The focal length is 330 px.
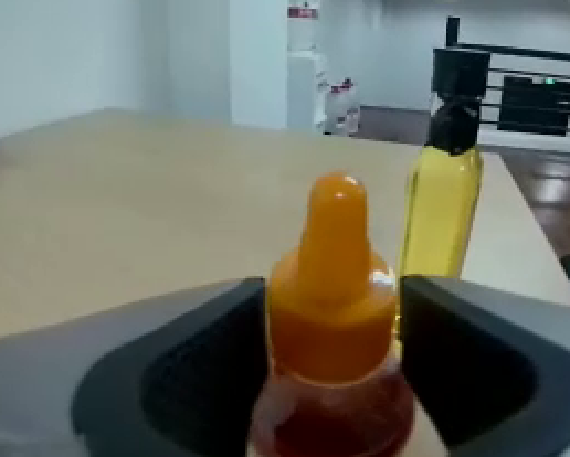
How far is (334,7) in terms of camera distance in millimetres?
2456

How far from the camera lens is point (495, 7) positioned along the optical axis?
3.143 metres

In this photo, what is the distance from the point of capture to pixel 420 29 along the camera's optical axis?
3620mm

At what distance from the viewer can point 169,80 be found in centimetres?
108.5

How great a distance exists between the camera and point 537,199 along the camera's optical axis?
1.876 metres

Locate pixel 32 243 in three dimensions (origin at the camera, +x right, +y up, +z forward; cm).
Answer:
(-26.9, -3.3, 33.4)

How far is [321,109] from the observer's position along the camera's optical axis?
6.085ft

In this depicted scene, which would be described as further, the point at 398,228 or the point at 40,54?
the point at 40,54

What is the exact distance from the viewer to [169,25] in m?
0.984

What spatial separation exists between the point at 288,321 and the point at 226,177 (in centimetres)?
40.2

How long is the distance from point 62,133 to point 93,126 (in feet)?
0.235

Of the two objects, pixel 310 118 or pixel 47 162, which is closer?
pixel 47 162

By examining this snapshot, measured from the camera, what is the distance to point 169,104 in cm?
112.6

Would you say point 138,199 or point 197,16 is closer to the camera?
point 138,199

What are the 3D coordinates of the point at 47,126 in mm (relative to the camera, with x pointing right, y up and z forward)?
(-562, 196, 688)

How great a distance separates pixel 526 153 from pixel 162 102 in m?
3.023

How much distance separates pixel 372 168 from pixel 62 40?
798mm
